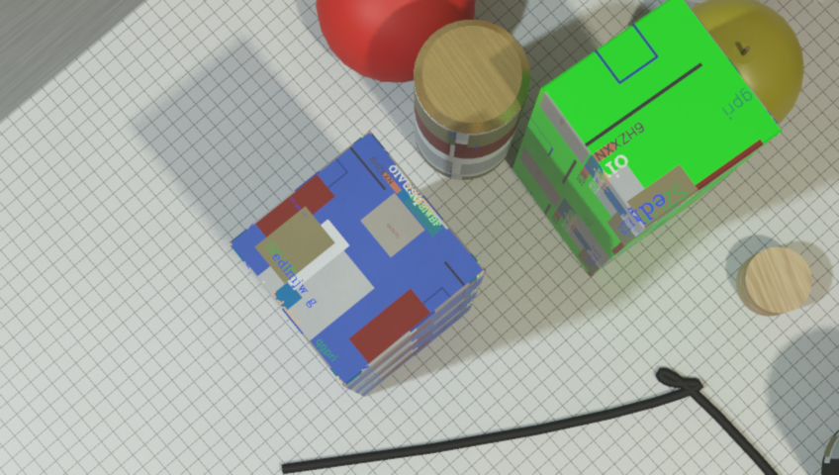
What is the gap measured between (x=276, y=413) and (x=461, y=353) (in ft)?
0.338

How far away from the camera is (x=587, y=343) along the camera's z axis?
0.776 m

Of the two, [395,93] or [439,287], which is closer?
[439,287]

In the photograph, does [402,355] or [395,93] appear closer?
[402,355]

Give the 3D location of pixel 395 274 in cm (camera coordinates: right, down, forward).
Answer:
(-1.0, 1.5, 57.3)

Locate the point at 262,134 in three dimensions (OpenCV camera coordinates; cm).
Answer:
(-8.5, -5.6, 79.1)

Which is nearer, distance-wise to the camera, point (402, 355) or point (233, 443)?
point (402, 355)

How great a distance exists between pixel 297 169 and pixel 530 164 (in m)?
0.135

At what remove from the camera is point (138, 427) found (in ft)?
2.530

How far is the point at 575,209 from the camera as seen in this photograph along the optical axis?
69.8 centimetres

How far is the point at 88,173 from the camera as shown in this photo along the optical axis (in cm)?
78.8

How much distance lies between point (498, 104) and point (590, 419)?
198 mm

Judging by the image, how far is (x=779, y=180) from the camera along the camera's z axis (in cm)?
78.7

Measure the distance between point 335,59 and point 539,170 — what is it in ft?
0.478

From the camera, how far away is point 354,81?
2.607 ft

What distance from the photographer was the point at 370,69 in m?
0.747

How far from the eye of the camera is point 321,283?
1.878 ft
